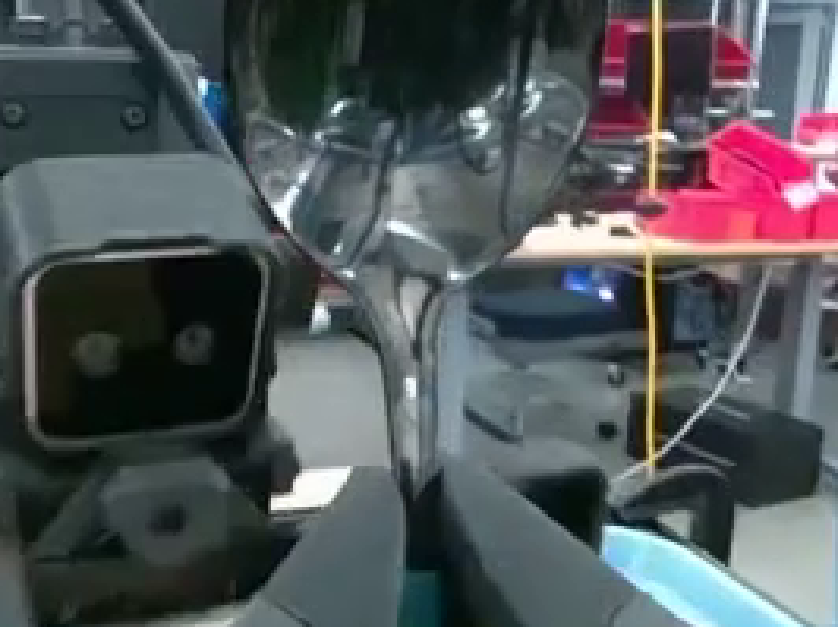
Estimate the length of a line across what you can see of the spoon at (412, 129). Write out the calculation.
Physical size ≈ 3.8 cm
Endpoints: (237, 129), (584, 129)
Size in the image = 584 - 237 = 347 px
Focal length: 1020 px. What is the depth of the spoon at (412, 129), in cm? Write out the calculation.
Depth = focal length × physical size / size in the image = 1020 × 3.8 / 347 = 11.2 cm
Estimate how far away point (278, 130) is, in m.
0.10
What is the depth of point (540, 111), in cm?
10.9
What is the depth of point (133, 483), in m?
0.18
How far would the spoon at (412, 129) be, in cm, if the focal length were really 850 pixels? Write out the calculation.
Depth = focal length × physical size / size in the image = 850 × 3.8 / 347 = 9.3 cm
